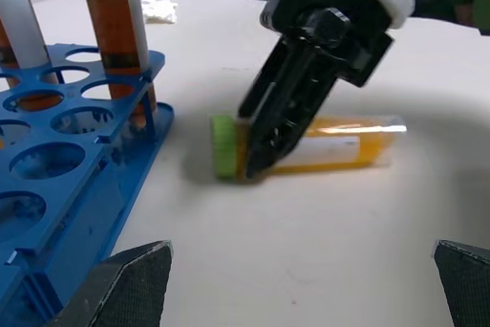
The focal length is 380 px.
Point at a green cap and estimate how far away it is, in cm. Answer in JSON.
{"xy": [223, 123], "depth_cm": 21.5}
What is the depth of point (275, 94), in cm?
18.8
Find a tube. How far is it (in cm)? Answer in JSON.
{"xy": [117, 14], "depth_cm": 20.1}
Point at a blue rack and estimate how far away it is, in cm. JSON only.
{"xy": [49, 209], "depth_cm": 13.1}
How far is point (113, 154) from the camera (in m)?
0.214
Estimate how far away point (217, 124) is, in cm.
21.5
